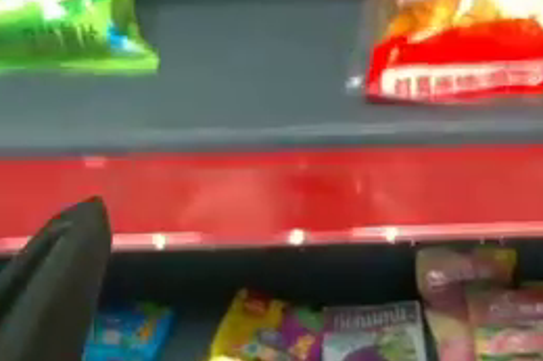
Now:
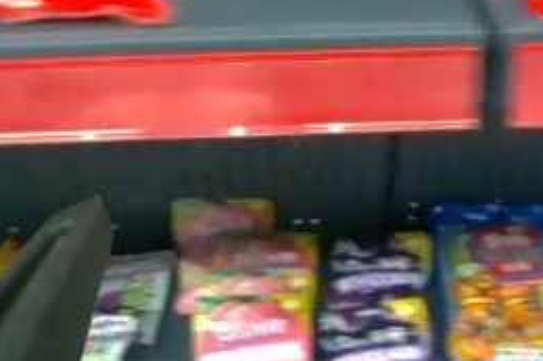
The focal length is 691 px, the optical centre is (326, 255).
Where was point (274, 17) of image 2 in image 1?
out of view
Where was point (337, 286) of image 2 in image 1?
out of view
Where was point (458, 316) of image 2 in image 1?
out of view
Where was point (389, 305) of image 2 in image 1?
out of view
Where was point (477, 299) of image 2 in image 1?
out of view
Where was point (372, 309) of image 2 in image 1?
out of view
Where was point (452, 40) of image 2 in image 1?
out of view
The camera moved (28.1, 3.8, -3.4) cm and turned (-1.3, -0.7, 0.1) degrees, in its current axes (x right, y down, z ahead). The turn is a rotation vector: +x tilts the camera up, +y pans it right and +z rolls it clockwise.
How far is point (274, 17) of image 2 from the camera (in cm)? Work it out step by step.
In image 1: out of view, so can't triangulate
Depth: about 34.3 cm
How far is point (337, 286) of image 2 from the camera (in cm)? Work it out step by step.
In image 1: out of view, so can't triangulate
Depth: about 73.8 cm
